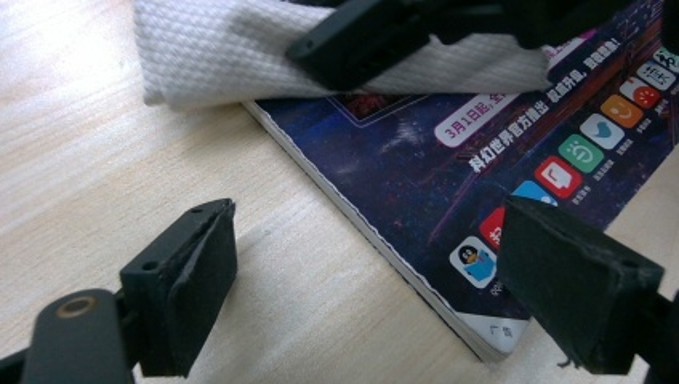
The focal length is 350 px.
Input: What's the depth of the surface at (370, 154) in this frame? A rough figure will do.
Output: 12 cm
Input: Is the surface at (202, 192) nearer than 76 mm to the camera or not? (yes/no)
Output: no
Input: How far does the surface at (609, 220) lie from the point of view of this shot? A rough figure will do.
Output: 11 cm
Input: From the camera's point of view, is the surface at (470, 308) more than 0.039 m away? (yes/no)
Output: yes
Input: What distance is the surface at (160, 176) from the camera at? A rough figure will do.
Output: 12 cm
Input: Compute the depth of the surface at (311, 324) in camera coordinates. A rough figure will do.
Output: 10 cm
